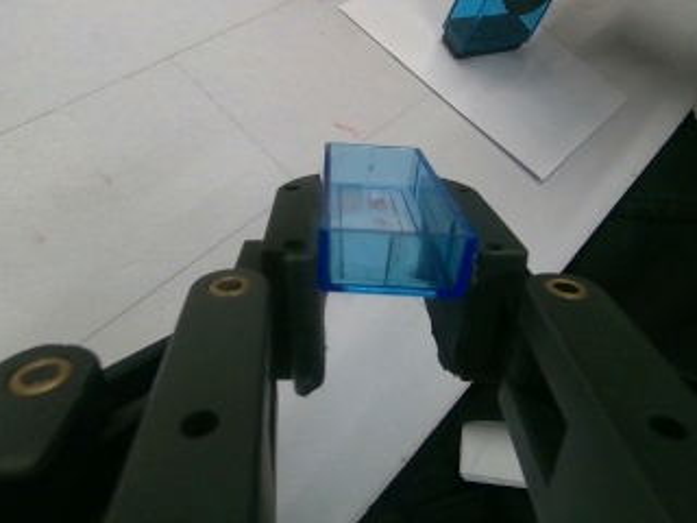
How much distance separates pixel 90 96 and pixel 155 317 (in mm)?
107

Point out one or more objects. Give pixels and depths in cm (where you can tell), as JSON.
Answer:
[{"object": "sheet", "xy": [532, 92], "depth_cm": 27.1}, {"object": "stamp", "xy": [486, 25], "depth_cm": 25.2}, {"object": "clear blue cap", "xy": [393, 219]}]

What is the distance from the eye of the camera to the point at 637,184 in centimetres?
27.3

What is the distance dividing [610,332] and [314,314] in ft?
0.159

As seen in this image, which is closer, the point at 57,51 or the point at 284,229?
the point at 284,229

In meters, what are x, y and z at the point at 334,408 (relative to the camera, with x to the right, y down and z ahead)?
(-0.005, 0.053, 0.171)

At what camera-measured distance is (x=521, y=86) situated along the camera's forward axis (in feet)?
0.889

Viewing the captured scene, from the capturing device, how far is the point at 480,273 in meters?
0.088

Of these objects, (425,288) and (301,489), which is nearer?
(425,288)

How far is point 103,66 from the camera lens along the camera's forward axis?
8.35 inches

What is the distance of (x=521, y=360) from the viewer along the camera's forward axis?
0.280 feet

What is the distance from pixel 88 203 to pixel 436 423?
0.520 feet

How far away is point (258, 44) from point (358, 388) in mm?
177

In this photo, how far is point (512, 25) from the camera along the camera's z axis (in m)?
0.259

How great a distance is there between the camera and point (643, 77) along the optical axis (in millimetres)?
302

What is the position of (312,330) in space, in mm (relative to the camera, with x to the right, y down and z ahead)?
(-7, 13, 89)

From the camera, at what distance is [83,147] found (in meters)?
0.192

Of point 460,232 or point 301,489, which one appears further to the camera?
point 301,489
